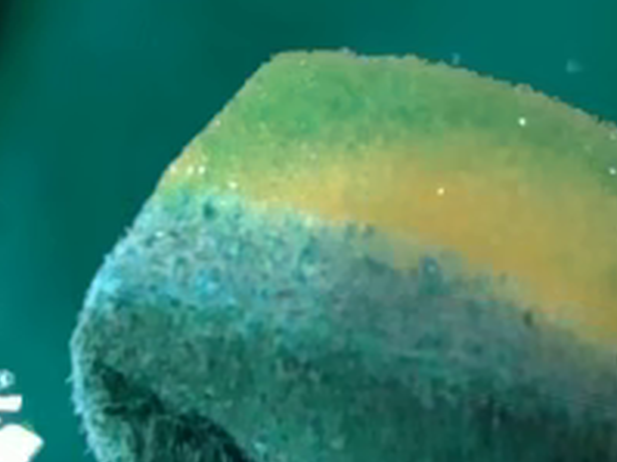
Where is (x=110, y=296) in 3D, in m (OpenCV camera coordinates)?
(-0.015, 0.005, 0.080)

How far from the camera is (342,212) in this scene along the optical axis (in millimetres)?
71

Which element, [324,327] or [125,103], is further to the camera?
[125,103]

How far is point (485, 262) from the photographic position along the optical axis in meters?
0.07

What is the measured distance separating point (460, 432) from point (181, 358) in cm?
2.2

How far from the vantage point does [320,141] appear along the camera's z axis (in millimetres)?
77

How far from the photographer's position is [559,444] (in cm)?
6.6

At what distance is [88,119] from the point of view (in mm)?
268

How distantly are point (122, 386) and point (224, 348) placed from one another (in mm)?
14

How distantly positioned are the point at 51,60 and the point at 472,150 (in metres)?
0.21

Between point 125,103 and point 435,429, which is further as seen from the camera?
point 125,103

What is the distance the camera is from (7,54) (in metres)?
0.27

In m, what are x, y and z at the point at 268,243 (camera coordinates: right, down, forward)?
(-0.003, 0.001, 0.072)

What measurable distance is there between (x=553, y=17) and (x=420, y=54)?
0.03 meters

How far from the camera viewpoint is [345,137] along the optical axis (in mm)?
77

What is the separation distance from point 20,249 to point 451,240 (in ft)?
0.75

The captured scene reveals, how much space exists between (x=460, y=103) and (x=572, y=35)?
0.18 meters

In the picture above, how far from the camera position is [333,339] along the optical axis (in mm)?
70

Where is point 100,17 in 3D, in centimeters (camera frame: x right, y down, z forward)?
(-5.1, -5.4, 26.2)

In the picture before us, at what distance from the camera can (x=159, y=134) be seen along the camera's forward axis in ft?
0.88
